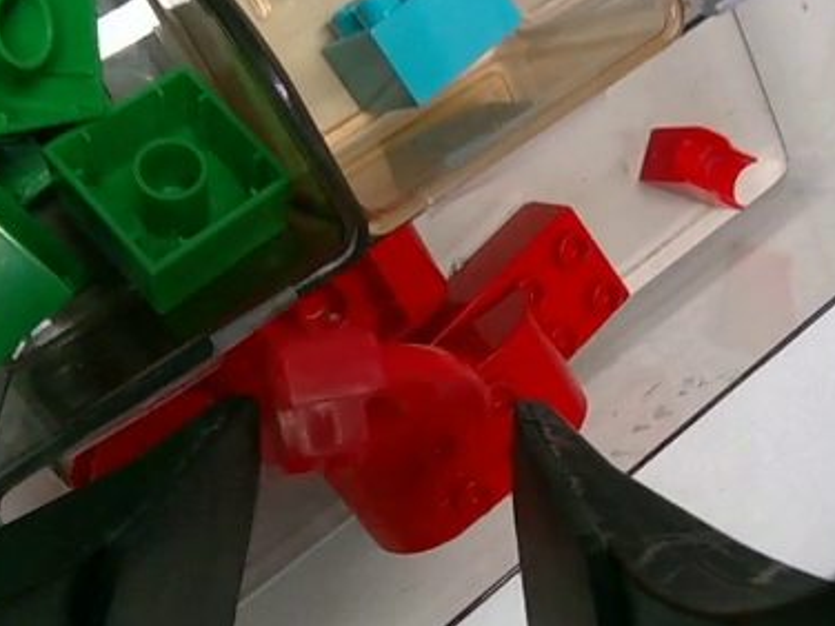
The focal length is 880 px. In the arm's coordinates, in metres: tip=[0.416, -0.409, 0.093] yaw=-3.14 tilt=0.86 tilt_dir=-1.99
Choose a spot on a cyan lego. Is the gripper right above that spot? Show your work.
Cyan lego: at (438, 16)
Where the gripper would land: (341, 395)
Offset right in the image ≈ 0.027 m
Offset up in the image ≈ 0.075 m
Image right, in the arm's axes = (cos(yaw), sin(yaw)) = (cos(-3.14), sin(-3.14)) = (-1.000, -0.002)
Image up, in the arm's axes = (-sin(yaw), cos(yaw)) = (0.002, -1.000)
Move = offset right * image right + offset up * image up = 0.027 * (-1.000, -0.002) + 0.075 * (0.002, -1.000) = (-0.027, -0.075) m
New position = tip + move = (0.416, -0.409) + (-0.027, -0.075) = (0.389, -0.484) m
Length of the move = sqrt((-0.027)^2 + (-0.075)^2) = 0.080 m
Lined up (within 0.02 m)? 0.080 >= 0.02, so no
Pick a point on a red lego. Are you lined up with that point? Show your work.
Red lego: at (693, 160)
Where the gripper would land: (341, 395)
Offset right in the image ≈ 0.112 m
Offset up in the image ≈ 0.049 m
Image right, in the arm's axes = (cos(yaw), sin(yaw)) = (cos(-3.14), sin(-3.14)) = (-1.000, -0.002)
Image up, in the arm's axes = (-sin(yaw), cos(yaw)) = (0.002, -1.000)
Move = offset right * image right + offset up * image up = 0.112 * (-1.000, -0.002) + 0.049 * (0.002, -1.000) = (-0.112, -0.049) m
New position = tip + move = (0.416, -0.409) + (-0.112, -0.049) = (0.304, -0.458) m
Length of the move = sqrt((-0.112)^2 + (-0.049)^2) = 0.122 m
Lined up (within 0.02 m)? 0.122 >= 0.02, so no
